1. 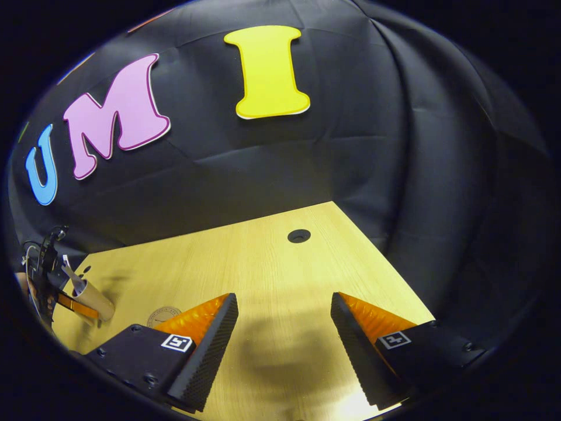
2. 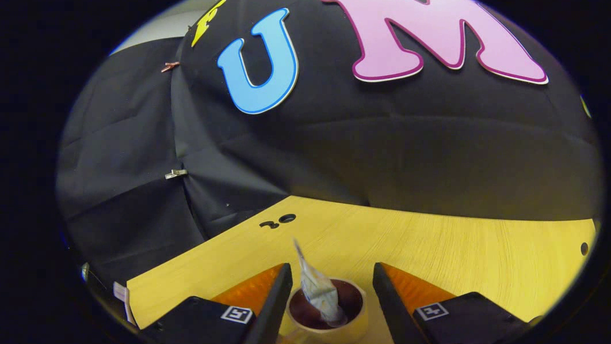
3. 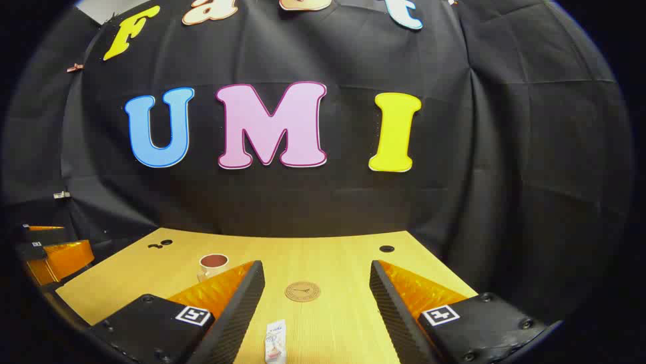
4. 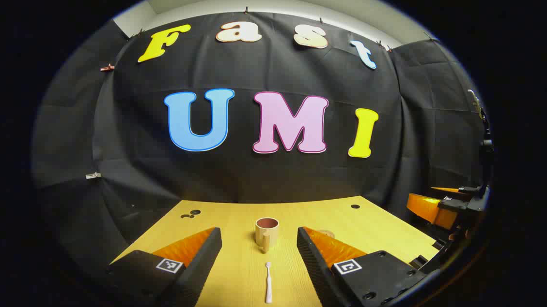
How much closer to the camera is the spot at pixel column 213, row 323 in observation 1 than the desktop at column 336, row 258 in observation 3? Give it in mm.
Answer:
565 mm.
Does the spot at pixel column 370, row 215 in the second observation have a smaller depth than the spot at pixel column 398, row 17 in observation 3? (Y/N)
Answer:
Y.
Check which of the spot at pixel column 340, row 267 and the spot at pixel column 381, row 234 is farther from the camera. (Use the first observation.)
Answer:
The spot at pixel column 381, row 234.
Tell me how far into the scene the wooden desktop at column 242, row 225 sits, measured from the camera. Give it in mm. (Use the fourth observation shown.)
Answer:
563 mm.
